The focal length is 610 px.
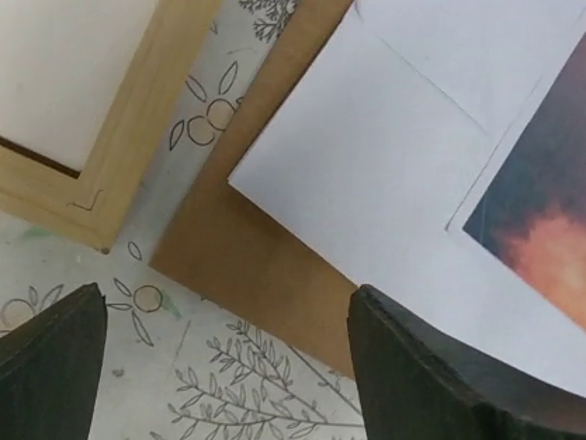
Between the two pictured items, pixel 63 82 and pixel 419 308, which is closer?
pixel 63 82

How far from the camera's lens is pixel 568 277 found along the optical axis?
8.71 inches

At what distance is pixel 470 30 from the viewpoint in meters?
0.206

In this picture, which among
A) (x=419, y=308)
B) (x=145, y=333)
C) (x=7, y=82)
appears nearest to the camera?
(x=7, y=82)

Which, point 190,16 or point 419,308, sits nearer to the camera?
point 190,16

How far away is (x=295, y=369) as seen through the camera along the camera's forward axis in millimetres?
191

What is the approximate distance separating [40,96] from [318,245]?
0.090 metres

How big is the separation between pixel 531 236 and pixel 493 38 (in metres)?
0.068

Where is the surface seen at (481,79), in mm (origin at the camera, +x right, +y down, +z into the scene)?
(61, -46, 208)

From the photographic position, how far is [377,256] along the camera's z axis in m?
0.195

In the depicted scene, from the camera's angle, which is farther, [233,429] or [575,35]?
[575,35]

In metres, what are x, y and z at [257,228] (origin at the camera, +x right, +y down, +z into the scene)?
(-0.011, 0.003, 0.184)

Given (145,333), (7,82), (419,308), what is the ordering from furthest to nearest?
(419,308) > (145,333) > (7,82)

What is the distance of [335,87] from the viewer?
18.9 centimetres

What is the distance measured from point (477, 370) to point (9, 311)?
0.126 m

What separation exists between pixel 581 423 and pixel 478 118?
152 millimetres

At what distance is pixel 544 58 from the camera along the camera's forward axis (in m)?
0.216

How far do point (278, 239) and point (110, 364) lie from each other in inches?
2.45

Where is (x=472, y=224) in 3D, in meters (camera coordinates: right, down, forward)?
(0.059, 0.001, 0.208)

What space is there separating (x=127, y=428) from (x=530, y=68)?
0.175 meters

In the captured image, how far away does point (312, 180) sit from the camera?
0.609 ft

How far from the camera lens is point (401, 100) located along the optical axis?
7.79 inches

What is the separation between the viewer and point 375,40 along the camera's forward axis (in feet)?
0.637
